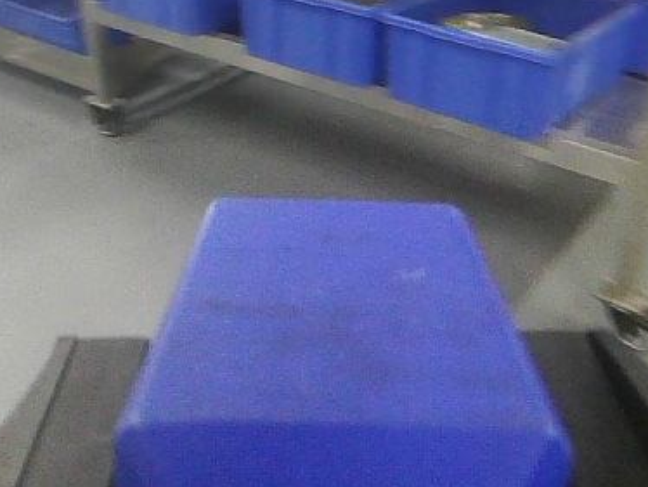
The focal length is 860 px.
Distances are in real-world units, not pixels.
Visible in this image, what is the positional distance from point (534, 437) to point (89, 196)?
2.089m

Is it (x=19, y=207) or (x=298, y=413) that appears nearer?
(x=298, y=413)

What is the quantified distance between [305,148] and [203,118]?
34.8 cm

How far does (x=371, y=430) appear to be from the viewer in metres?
0.083

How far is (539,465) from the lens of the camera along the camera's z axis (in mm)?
81

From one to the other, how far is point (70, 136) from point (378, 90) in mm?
1107

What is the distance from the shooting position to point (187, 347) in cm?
9.5

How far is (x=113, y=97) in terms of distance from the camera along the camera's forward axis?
230.0 centimetres

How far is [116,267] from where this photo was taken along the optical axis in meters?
1.843

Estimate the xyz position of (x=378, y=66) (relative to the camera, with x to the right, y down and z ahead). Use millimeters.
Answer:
(101, -325, 1569)

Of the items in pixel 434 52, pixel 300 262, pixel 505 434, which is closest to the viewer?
pixel 505 434

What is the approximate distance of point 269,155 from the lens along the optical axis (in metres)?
2.254

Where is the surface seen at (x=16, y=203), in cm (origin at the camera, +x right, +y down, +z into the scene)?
(-72.6, -9.6, 206.3)

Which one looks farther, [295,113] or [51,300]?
[295,113]

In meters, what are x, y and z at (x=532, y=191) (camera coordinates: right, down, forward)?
(0.506, -0.126, 2.096)

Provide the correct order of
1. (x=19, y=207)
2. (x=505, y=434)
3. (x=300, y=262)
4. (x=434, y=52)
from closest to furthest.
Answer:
(x=505, y=434), (x=300, y=262), (x=434, y=52), (x=19, y=207)

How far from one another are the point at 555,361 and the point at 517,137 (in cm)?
134.0

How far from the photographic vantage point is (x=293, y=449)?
82 millimetres

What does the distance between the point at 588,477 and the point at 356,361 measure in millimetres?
26

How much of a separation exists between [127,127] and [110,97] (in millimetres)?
113

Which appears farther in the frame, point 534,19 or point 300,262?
point 534,19

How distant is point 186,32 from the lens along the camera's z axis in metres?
1.840

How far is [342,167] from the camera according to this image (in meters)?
2.198
